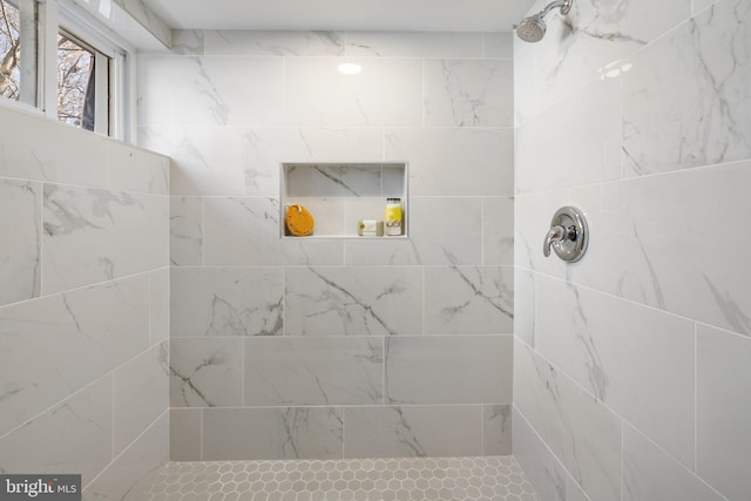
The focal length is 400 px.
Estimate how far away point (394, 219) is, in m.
1.738
